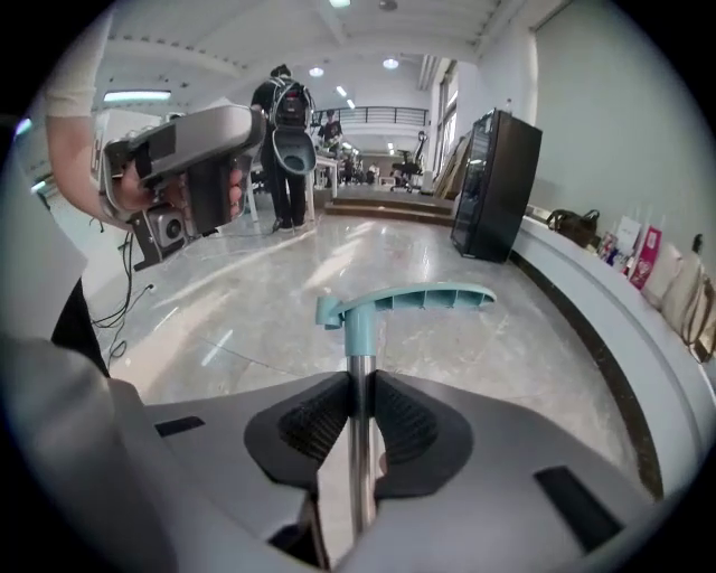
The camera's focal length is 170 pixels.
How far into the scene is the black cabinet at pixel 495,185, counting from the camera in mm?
Looks like 852 millimeters.
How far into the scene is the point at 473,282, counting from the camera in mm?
Looks like 896 millimeters.
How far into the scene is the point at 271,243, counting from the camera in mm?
Looks like 1320 millimeters.
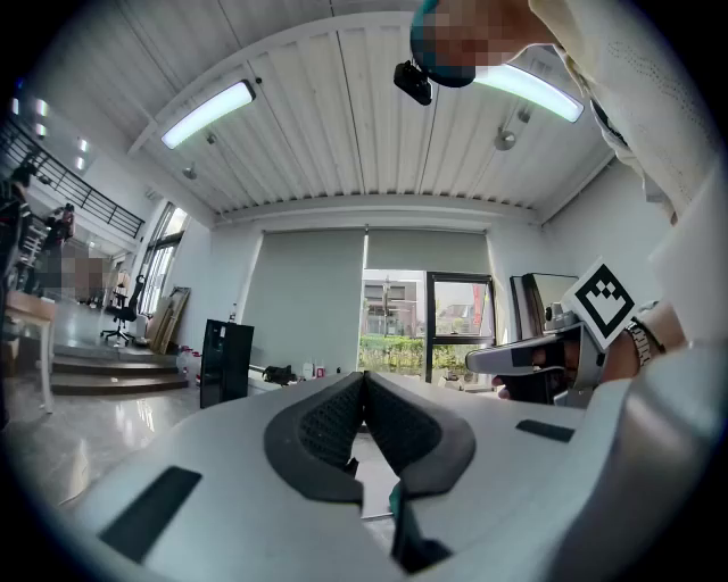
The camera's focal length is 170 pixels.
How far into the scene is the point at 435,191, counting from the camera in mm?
Looks like 2071 millimeters.
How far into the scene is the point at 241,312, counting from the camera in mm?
Looks like 2253 millimeters.
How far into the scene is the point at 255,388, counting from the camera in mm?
Looks like 1795 millimeters.
